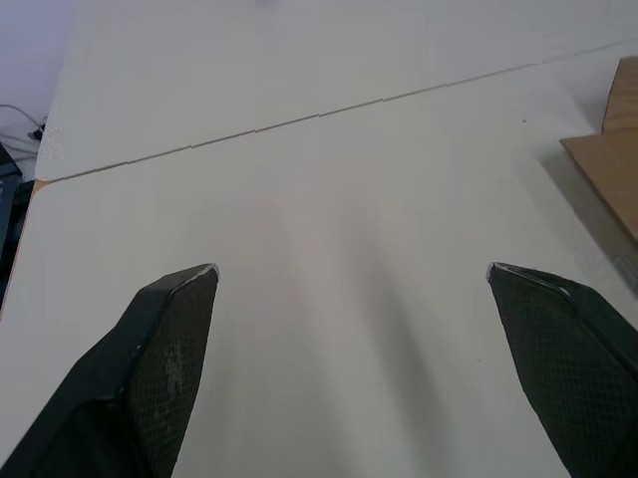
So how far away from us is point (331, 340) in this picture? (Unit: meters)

0.172 m.

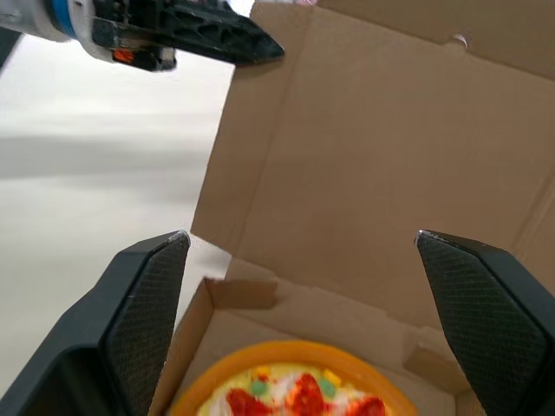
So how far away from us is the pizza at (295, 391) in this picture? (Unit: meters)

0.209 m.

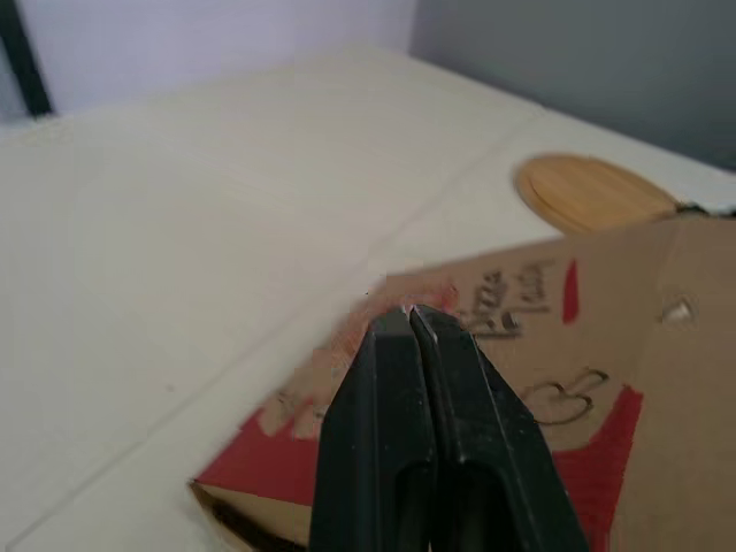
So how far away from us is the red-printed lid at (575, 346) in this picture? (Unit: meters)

0.128 m.

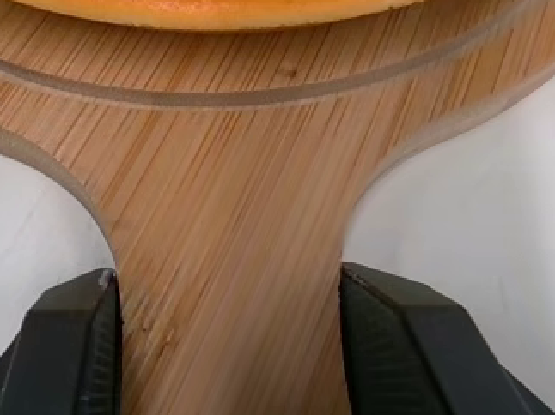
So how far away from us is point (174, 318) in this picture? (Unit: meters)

0.092 m.

